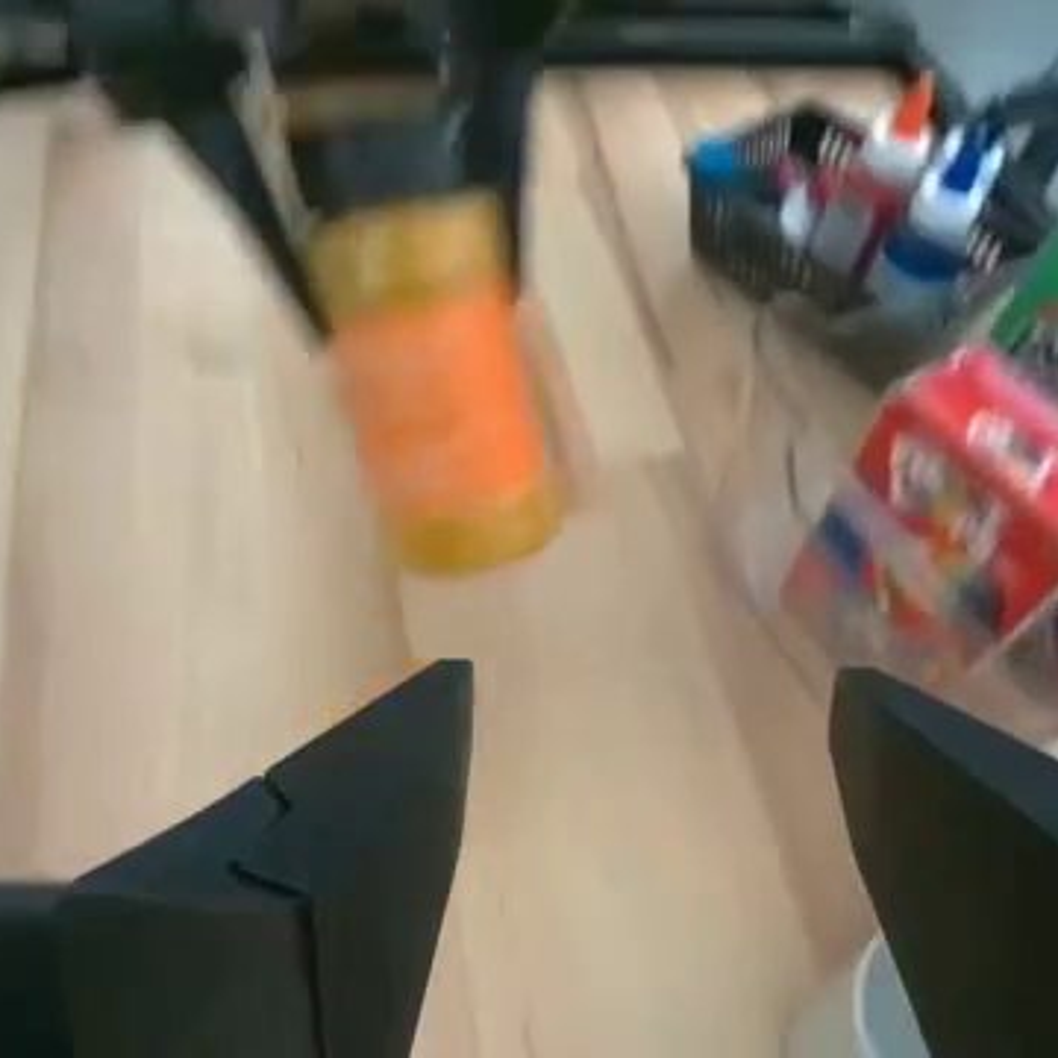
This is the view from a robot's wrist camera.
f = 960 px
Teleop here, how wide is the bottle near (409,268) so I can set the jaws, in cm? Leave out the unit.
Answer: 4.5
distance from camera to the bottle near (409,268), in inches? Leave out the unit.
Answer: 8.5
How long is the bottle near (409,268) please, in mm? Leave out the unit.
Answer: 107
